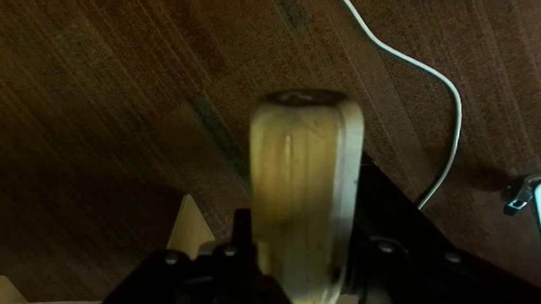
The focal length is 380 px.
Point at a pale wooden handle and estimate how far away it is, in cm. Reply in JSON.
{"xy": [305, 156], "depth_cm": 12.0}
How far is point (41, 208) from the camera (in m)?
1.11
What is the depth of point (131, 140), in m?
1.02
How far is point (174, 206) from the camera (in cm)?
110.5
